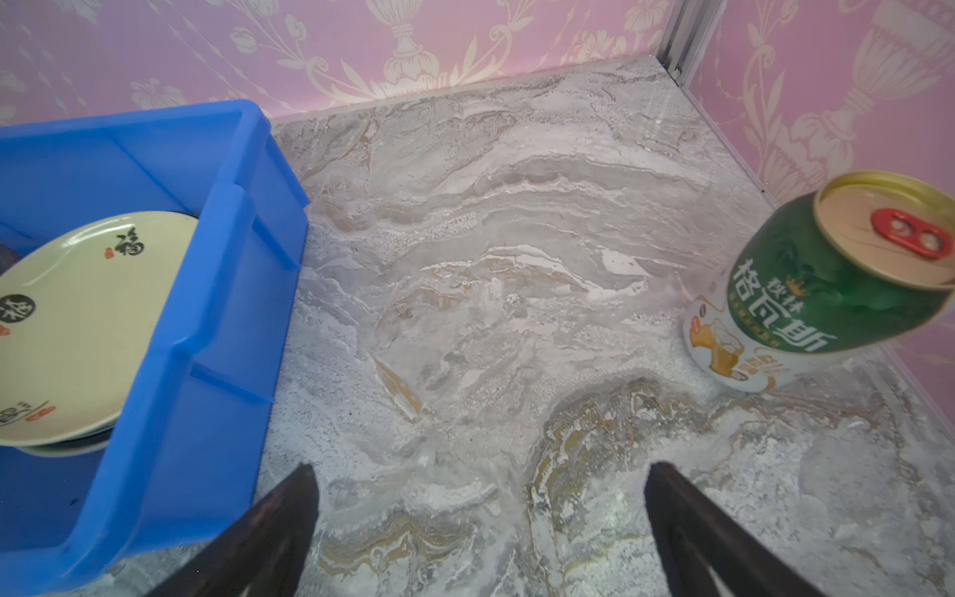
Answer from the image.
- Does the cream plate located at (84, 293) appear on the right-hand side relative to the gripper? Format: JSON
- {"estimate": false}
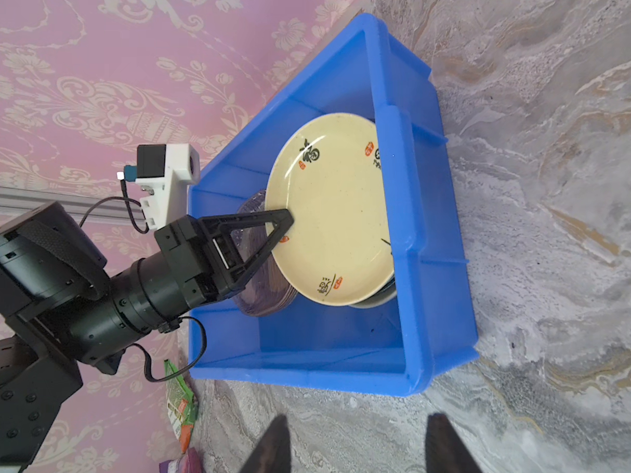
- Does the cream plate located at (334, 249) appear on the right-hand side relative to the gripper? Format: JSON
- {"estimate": false}
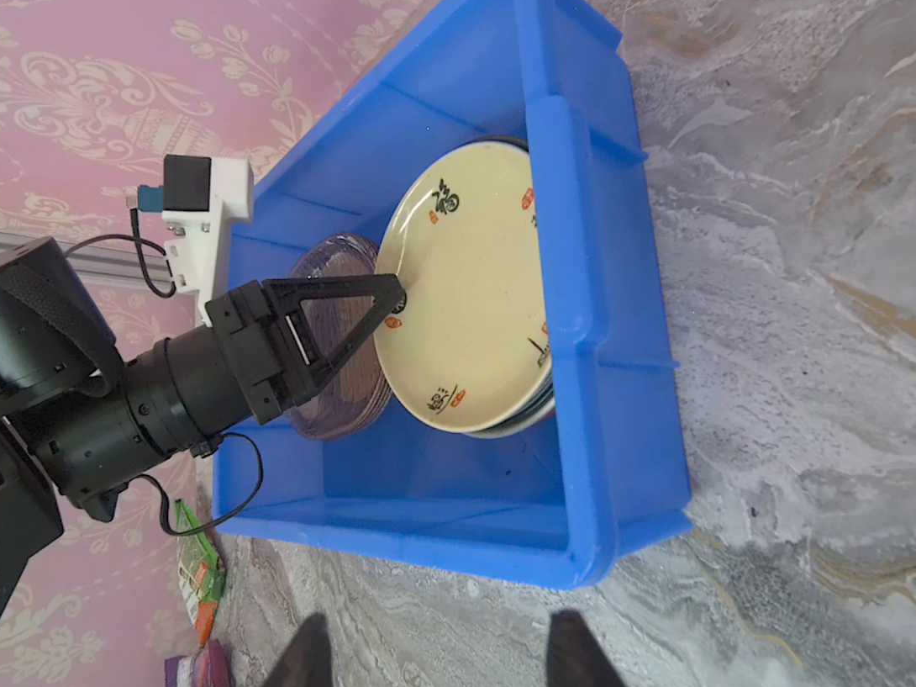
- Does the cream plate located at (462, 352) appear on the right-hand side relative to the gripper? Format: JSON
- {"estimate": true}
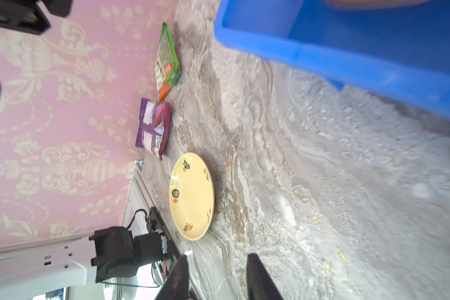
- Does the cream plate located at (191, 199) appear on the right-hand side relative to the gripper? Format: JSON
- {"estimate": false}
